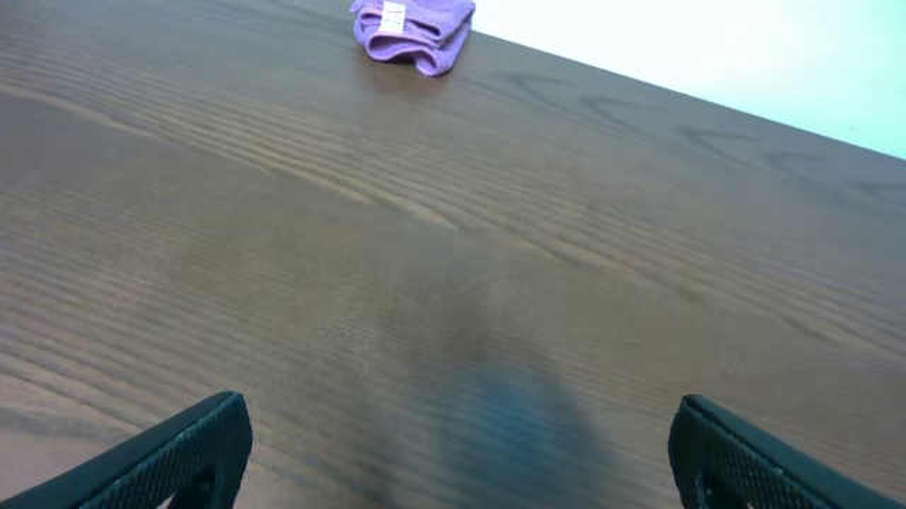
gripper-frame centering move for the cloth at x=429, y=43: 1.0 inches left; 2.4 inches up.
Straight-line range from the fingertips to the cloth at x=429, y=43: 16.4 inches.
